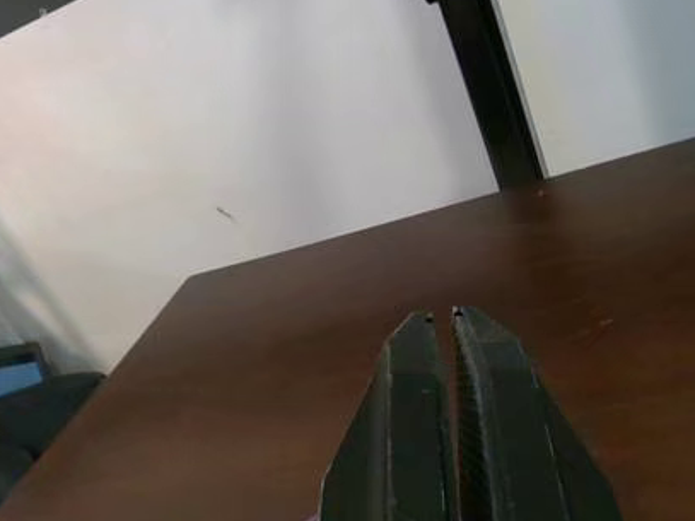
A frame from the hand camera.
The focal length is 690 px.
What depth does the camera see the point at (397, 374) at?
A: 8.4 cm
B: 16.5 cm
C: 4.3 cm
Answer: A
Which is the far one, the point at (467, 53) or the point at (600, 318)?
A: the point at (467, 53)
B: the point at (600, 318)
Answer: A
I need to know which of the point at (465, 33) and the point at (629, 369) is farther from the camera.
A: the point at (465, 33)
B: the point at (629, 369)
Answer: A
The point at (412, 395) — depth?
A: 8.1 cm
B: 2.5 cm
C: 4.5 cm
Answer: A
